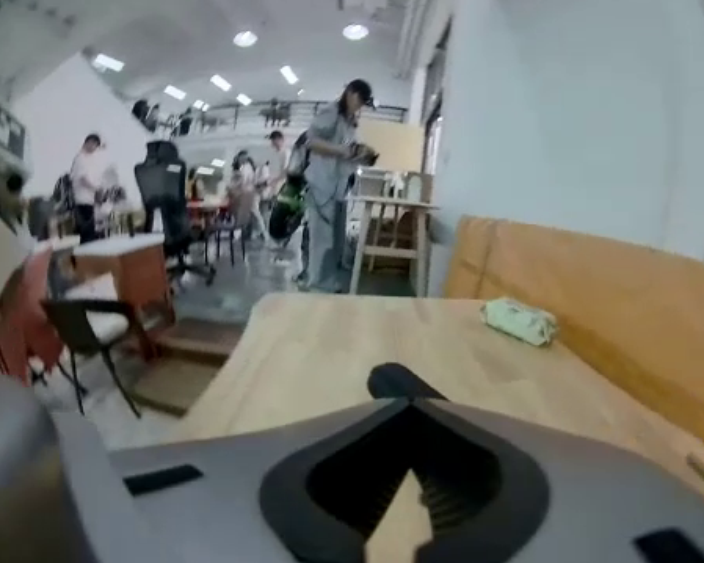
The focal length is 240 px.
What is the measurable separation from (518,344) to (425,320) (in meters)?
0.222

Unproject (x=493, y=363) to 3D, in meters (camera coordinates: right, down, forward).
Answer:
(0.254, 0.154, 0.369)

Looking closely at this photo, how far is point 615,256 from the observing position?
0.298 metres

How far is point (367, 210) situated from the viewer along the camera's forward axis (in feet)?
4.553

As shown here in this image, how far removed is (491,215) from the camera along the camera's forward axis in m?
0.985

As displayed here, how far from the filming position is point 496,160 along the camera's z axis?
95.9 cm

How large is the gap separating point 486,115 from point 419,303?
125.6 centimetres

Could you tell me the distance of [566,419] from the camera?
219mm

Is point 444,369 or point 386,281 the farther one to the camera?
point 386,281

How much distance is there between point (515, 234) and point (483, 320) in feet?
1.349

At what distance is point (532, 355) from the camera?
37.5cm

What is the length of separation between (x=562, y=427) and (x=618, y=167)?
61.2 centimetres

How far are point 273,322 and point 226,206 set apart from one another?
2.377m

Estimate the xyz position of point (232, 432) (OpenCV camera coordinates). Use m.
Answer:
(-0.154, 0.181, 0.260)

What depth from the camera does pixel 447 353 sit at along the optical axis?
1.342 ft

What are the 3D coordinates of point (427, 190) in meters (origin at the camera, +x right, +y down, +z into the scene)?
(0.759, -0.967, 2.293)

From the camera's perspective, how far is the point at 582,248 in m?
0.396

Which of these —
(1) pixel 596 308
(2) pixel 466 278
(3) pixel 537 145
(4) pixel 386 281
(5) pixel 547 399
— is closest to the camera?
(5) pixel 547 399

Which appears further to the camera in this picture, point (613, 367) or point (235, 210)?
point (235, 210)

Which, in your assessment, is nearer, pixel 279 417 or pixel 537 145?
pixel 279 417

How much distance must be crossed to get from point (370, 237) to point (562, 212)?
1954mm

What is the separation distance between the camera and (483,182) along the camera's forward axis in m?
1.092

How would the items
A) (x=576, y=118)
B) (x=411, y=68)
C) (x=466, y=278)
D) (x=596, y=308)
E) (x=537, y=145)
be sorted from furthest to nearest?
(x=411, y=68) → (x=466, y=278) → (x=537, y=145) → (x=576, y=118) → (x=596, y=308)
